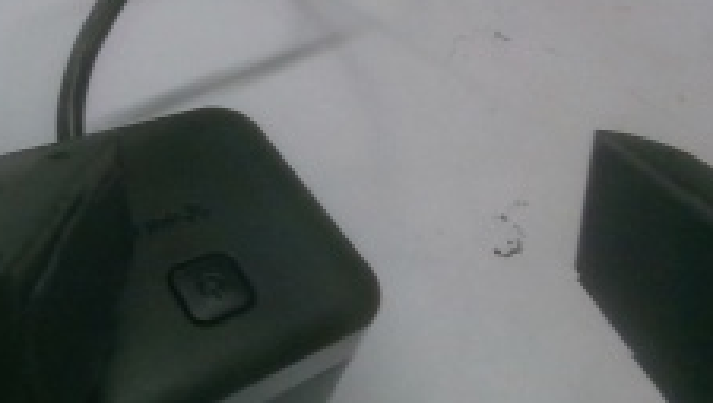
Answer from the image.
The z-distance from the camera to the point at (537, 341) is 20.8cm.
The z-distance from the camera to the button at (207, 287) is 11.5cm.
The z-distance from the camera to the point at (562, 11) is 35.7cm.
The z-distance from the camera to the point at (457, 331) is 20.2cm.
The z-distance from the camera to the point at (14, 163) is 10.4cm.
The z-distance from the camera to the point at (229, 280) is 11.7cm.
